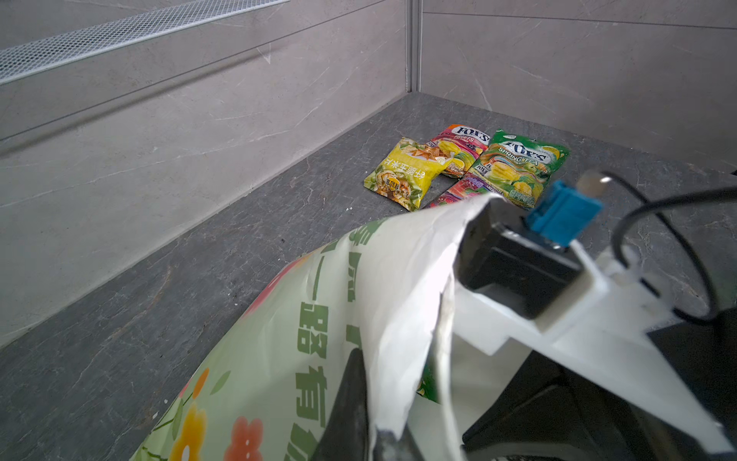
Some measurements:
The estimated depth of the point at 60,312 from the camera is 414 millimetres.
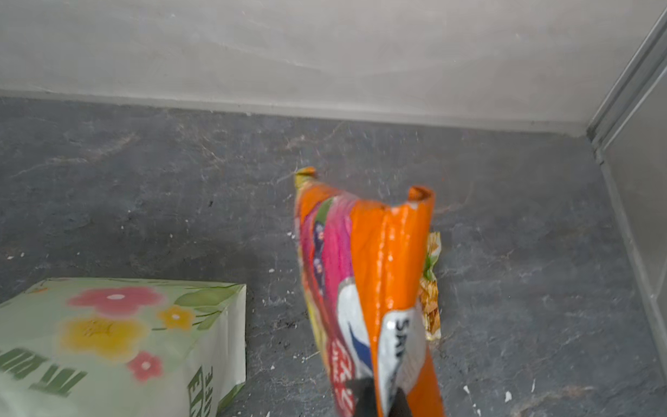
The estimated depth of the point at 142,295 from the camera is 350 millimetres.
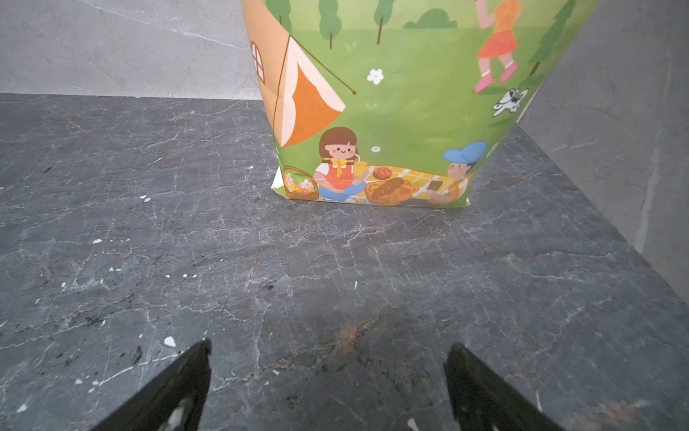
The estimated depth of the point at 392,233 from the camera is 224 millimetres.
